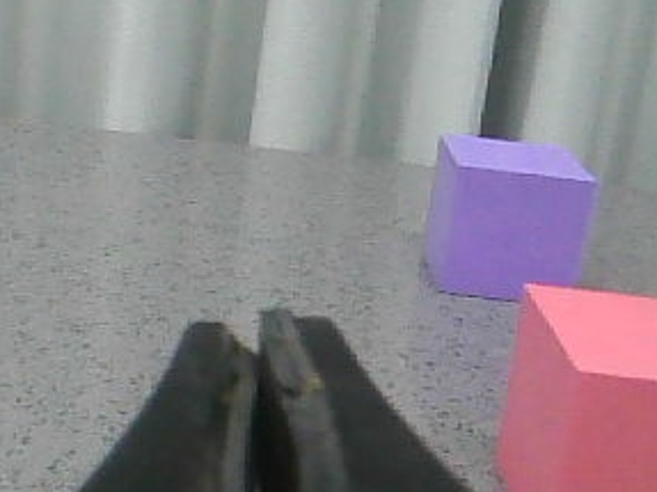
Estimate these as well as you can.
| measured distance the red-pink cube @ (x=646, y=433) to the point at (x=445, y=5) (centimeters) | 45 |
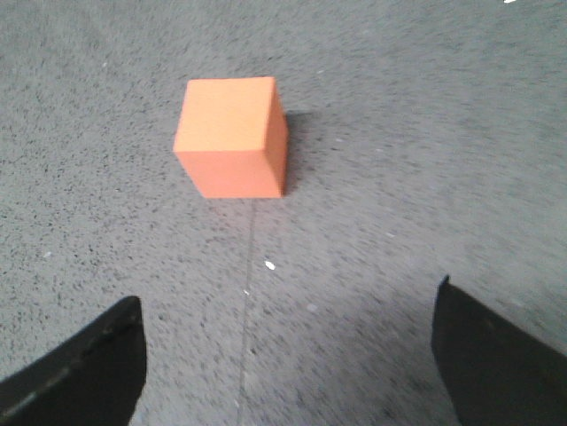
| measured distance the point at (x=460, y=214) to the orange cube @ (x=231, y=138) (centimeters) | 16 |
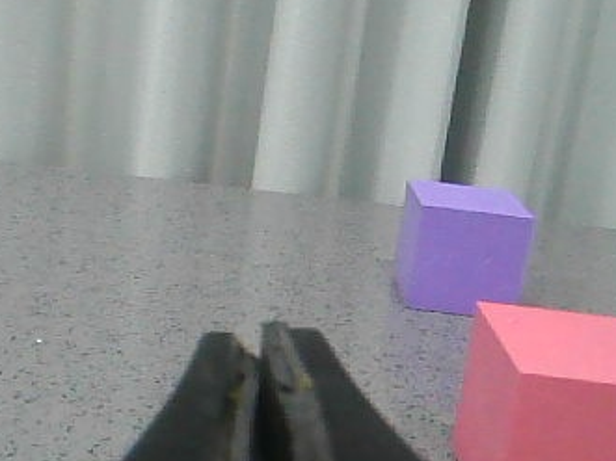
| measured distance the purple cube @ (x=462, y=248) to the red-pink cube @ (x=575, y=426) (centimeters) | 20 |
